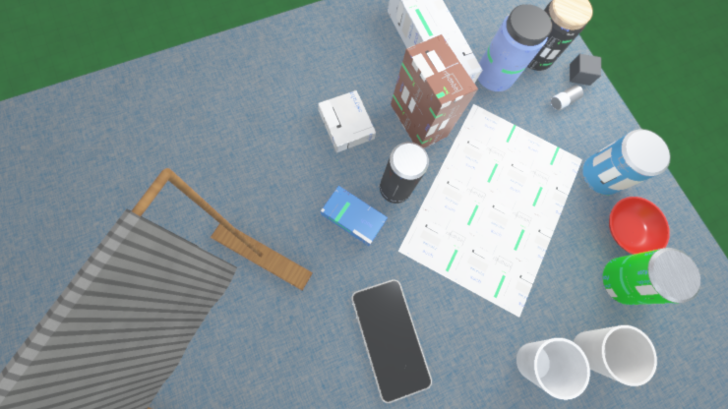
### Need depth of the box at pixel (353, 215) from the camera. Give it in cm. Answer in JSON.
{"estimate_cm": 64.1}

### Need depth of the can at pixel (403, 172) from the camera. Give it in cm. Answer in JSON.
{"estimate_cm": 55.1}

### Need depth of the surface at (98, 370) from the camera. Give it in cm. Answer in JSON.
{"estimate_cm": 30.9}

### Need depth of the battery at pixel (567, 97) from the camera. Give it in cm. Answer in JSON.
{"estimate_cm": 72.4}

### Need depth of the bowl at pixel (638, 225) from the camera. Give it in cm. Answer in JSON.
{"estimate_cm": 69.7}

### Need depth of the surface at (301, 313) from the camera. Give it in cm. Answer in JSON.
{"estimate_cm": 62.6}

